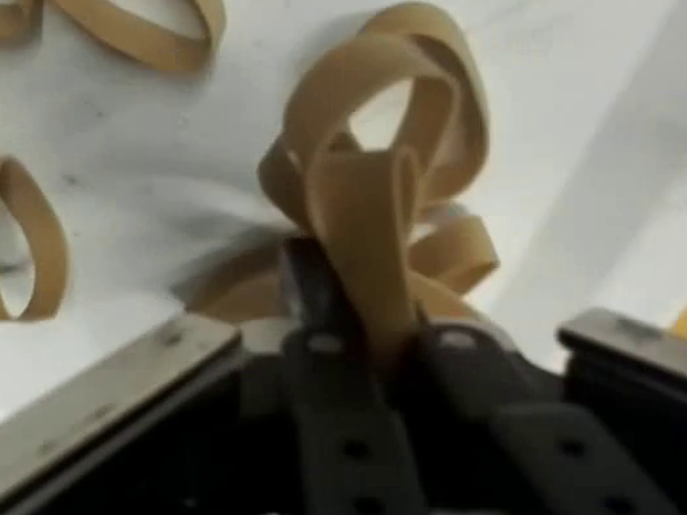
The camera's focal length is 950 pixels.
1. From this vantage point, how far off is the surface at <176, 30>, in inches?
9 in.
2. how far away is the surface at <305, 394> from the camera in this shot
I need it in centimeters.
11 cm.
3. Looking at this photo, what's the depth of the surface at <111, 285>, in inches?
11 in.
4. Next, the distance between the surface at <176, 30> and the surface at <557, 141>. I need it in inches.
4 in.
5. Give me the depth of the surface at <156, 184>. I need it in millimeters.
247 mm.
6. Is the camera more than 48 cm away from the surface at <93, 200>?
No.
